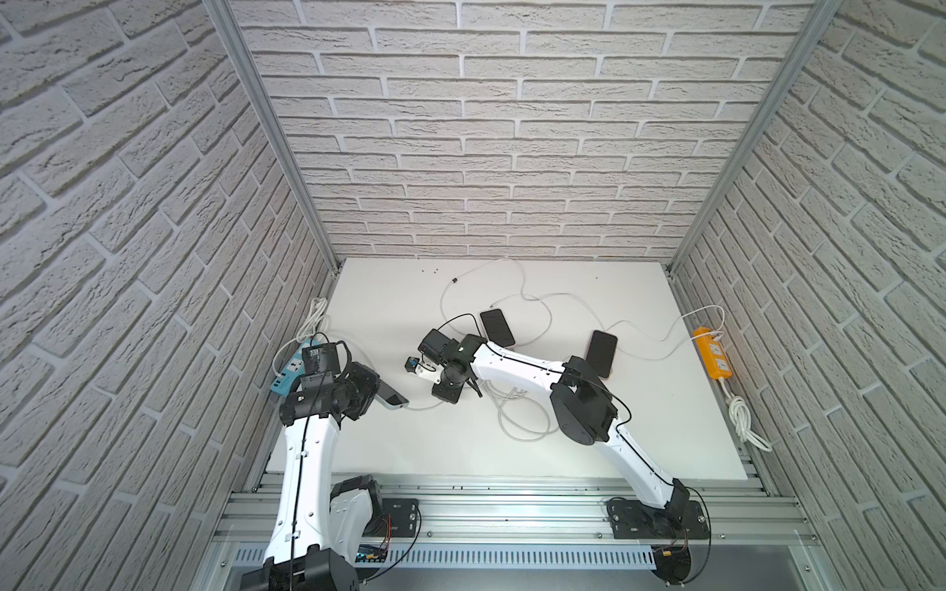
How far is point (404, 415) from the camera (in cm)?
90.3
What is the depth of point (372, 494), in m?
0.673
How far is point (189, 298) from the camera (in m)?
0.653
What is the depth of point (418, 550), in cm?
71.8
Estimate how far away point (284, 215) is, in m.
0.968
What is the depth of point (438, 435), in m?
0.892
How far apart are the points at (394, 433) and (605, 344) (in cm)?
62.1
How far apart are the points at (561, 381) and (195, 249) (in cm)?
70.6
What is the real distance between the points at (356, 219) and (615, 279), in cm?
86.3
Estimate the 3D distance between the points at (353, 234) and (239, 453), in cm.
68.3
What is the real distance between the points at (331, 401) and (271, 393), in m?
0.496
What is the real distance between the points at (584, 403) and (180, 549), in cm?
77.7
